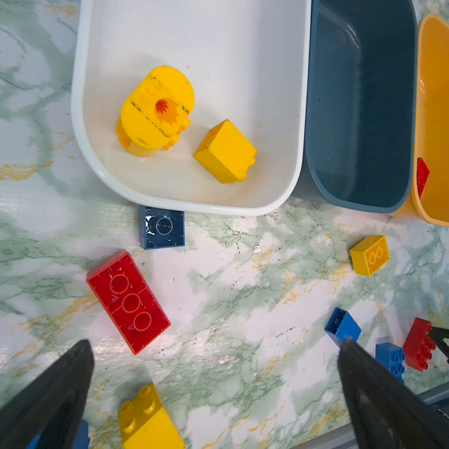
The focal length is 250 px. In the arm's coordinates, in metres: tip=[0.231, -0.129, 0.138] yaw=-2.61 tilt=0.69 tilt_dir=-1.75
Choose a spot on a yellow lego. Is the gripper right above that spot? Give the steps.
Yellow lego: pixel (150, 431)
Spot straight below the gripper: (143, 288)
Offset right in the picture ≈ 0.003 m
Offset up in the picture ≈ -0.093 m
Picture right, in the arm's axes = (cos(yaw), sin(yaw)) = (cos(-2.61), sin(-2.61)) = (-0.862, -0.507)
Picture up, in the arm's axes = (-sin(yaw), cos(yaw)) = (0.507, -0.862)
Move = offset right · picture right + offset up · picture up = 0.003 · (-0.862, -0.507) + (-0.093) · (0.507, -0.862) = (-0.050, 0.079) m
Target = tip + move = (0.231, -0.129) + (-0.050, 0.079) = (0.181, -0.050) m
Distance to move = √((-0.050)² + 0.079²) = 0.093 m
Lined up (within 0.02 m)? 0.093 ≥ 0.02, so no
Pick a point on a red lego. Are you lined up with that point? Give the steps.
Red lego: pixel (117, 283)
Spot straight below the gripper: (143, 288)
Offset right in the picture ≈ -0.017 m
Offset up in the picture ≈ 0.004 m
Picture right, in the arm's axes = (cos(yaw), sin(yaw)) = (cos(-2.61), sin(-2.61)) = (-0.862, -0.507)
Picture up, in the arm's axes = (-sin(yaw), cos(yaw)) = (0.507, -0.862)
Move = offset right · picture right + offset up · picture up = -0.017 · (-0.862, -0.507) + 0.004 · (0.507, -0.862) = (0.017, 0.005) m
Target = tip + move = (0.231, -0.129) + (0.017, 0.005) = (0.248, -0.124) m
Distance to move = √(0.017² + 0.005²) = 0.018 m
Lined up (within 0.02 m)? 0.018 < 0.02, so yes
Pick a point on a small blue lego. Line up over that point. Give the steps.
Small blue lego: pixel (342, 328)
Spot straight below the gripper: (143, 288)
Offset right in the picture ≈ 0.233 m
Offset up in the picture ≈ -0.074 m
Picture right, in the arm's axes = (cos(yaw), sin(yaw)) = (cos(-2.61), sin(-2.61)) = (-0.862, -0.507)
Picture up, in the arm's axes = (-sin(yaw), cos(yaw)) = (0.507, -0.862)
Move = offset right · picture right + offset up · picture up = 0.233 · (-0.862, -0.507) + (-0.074) · (0.507, -0.862) = (-0.238, -0.054) m
Target = tip + move = (0.231, -0.129) + (-0.238, -0.054) = (-0.007, -0.183) m
Distance to move = √((-0.238)² + (-0.054)²) = 0.244 m
Lined up already (within 0.02 m)? 0.244 ≥ 0.02, so no
